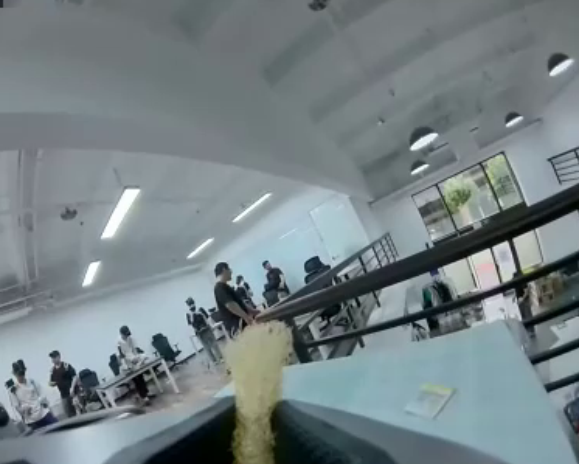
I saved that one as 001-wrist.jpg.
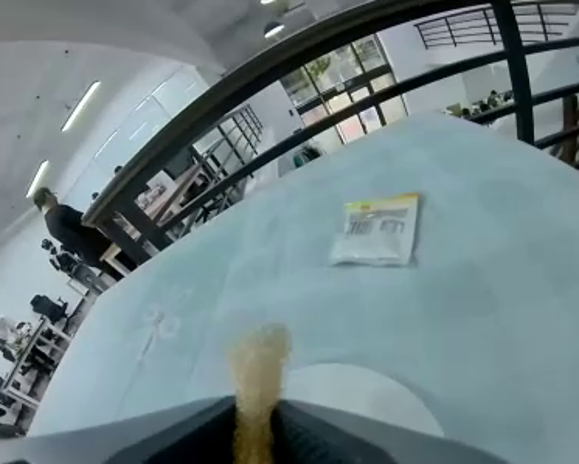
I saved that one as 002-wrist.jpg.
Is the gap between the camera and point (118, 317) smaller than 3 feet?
yes

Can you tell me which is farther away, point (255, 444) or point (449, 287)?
point (449, 287)

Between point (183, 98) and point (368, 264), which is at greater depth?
point (183, 98)

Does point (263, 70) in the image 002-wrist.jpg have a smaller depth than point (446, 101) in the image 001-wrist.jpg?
yes

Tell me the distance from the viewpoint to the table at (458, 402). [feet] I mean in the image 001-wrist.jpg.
1.2 feet

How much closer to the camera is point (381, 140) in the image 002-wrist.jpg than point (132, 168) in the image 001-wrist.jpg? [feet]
8.4 feet

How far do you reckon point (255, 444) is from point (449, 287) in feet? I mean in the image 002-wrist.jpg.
0.6 feet

